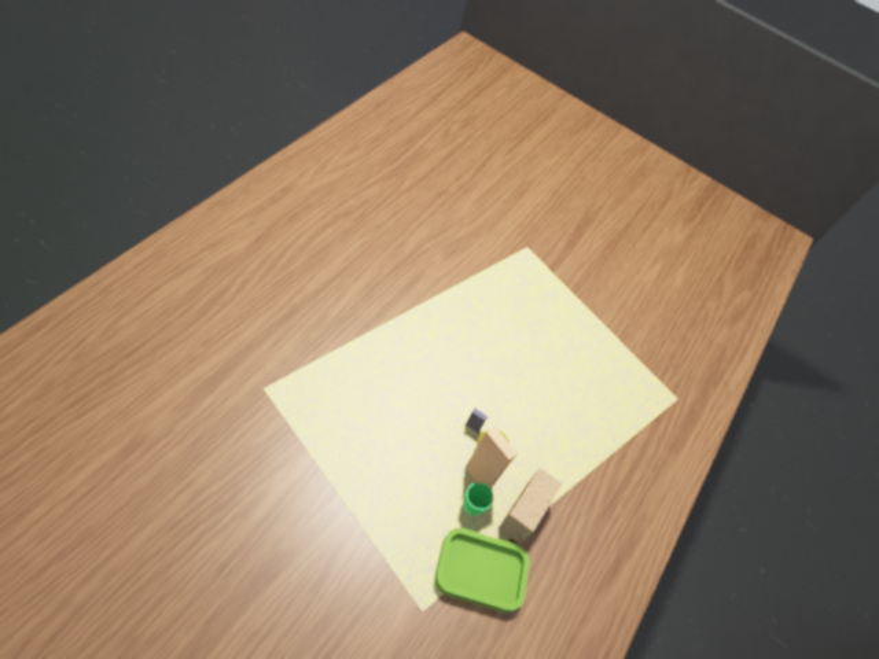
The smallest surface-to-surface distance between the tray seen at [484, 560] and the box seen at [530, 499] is 0.5 inches.
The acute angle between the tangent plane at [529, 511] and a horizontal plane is 0 degrees.
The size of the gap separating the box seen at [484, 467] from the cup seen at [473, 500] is 0.4 inches.
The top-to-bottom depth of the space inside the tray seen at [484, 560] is 0.6 inches.
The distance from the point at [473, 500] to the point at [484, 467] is 2.6 inches.
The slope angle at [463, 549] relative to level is 0 degrees.
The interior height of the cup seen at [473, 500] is 1.8 inches.
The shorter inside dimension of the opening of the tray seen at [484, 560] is 3.2 inches.
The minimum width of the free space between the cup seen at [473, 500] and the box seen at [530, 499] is 1.2 inches.
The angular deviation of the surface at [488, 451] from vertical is 0 degrees.
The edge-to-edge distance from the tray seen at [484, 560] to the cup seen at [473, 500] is 1.1 inches.
